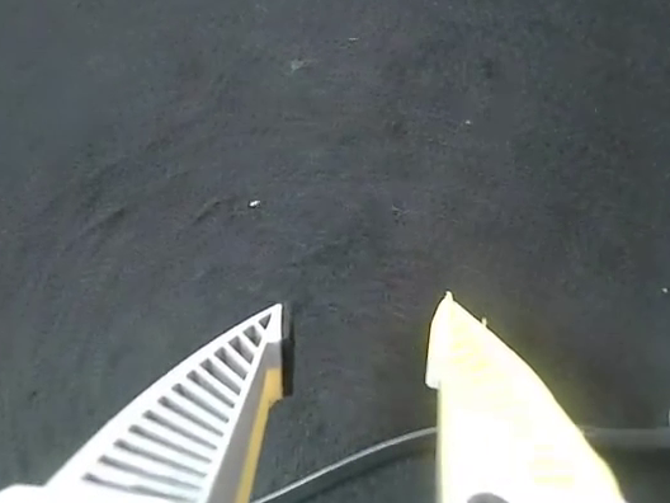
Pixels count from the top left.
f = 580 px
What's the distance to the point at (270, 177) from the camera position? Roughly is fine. 0.19m
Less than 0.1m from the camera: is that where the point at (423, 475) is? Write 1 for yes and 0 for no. 0
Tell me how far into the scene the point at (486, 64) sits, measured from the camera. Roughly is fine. 0.18m
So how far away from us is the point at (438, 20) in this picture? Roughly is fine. 0.19m
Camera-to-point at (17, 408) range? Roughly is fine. 0.18m
